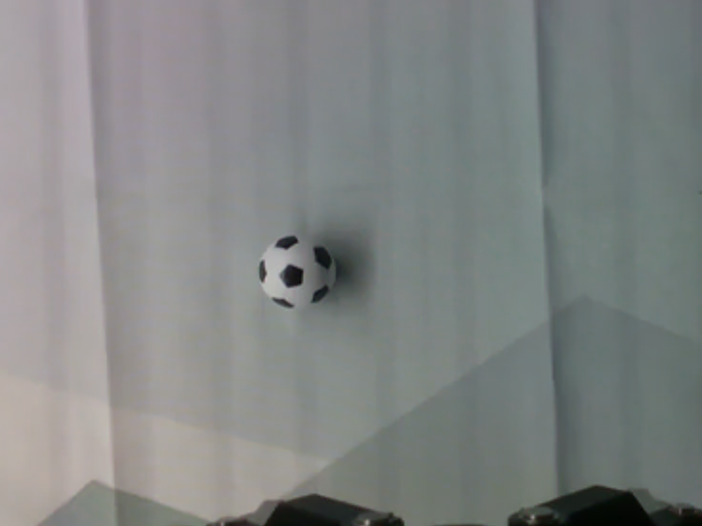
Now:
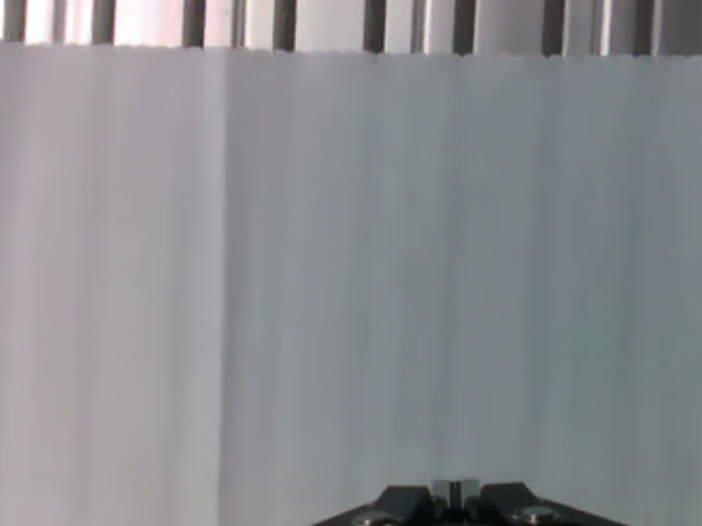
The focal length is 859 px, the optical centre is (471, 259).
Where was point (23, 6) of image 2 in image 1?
out of view
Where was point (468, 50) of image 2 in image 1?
out of view
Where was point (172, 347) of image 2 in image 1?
[45, 75]
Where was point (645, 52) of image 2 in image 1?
out of view
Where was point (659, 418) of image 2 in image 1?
[493, 106]
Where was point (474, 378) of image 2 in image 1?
[323, 83]
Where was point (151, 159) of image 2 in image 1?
out of view
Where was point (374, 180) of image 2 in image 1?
out of view
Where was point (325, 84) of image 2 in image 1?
out of view
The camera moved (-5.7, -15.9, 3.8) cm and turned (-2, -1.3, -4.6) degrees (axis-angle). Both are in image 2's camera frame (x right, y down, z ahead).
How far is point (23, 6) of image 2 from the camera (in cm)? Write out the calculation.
Same point in image 1: out of view, so can't triangulate
Depth by eye ≈ 38.2 cm
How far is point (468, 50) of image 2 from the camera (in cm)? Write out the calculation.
Same point in image 1: out of view, so can't triangulate
Depth by eye ≈ 38.3 cm
